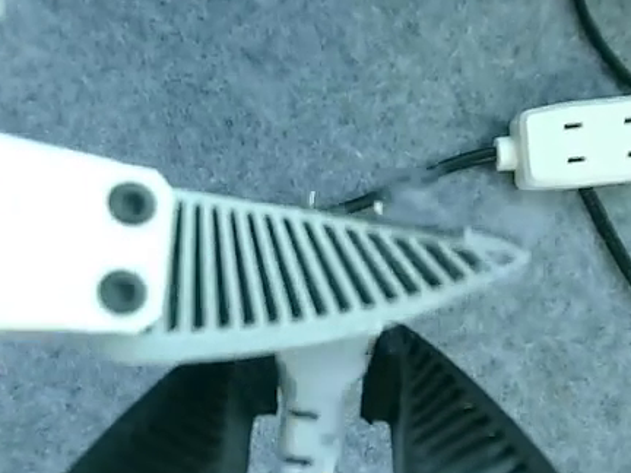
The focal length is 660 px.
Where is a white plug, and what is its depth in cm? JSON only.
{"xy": [583, 142], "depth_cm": 25.3}
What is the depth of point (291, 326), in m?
0.097
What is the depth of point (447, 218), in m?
0.252
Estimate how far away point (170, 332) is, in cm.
8.9
